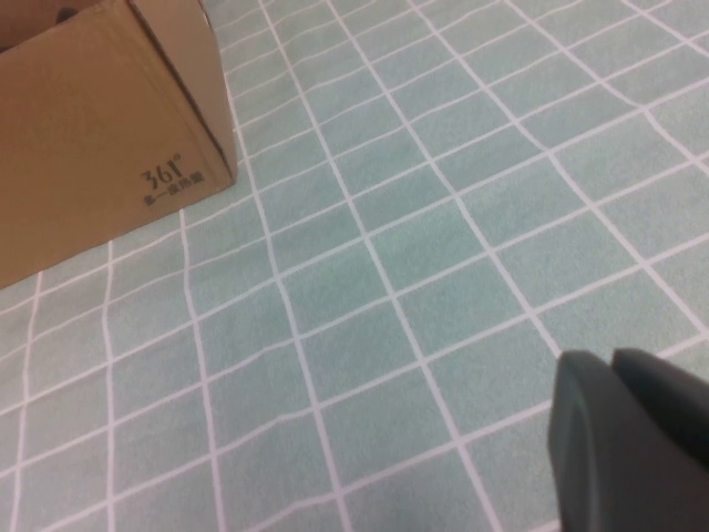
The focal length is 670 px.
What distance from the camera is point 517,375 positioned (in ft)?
0.747

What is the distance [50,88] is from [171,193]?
81mm

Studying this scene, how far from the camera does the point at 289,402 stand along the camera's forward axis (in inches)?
10.16

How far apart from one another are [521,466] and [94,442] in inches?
7.26

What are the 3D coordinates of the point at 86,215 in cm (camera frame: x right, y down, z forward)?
(-14.3, -3.5, 36.6)

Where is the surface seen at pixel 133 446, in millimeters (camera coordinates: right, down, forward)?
(-91, 69, 283)

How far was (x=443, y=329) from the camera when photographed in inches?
9.94

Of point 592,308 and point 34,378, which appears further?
point 34,378

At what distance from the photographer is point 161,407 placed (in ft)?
0.954

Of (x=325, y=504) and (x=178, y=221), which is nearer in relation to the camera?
(x=325, y=504)

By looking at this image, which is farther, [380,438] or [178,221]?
[178,221]

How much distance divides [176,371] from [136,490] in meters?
0.054

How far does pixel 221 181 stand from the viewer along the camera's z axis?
372 millimetres

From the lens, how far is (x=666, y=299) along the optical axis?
0.742 ft

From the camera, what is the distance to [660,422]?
94mm

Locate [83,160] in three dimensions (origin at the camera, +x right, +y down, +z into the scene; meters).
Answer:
(-0.135, -0.060, 0.341)

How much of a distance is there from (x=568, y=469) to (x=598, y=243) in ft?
0.526

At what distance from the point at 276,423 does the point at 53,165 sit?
18.5 centimetres

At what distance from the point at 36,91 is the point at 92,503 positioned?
0.605 ft

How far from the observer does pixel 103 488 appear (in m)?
0.274

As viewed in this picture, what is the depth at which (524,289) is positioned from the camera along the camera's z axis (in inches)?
9.89
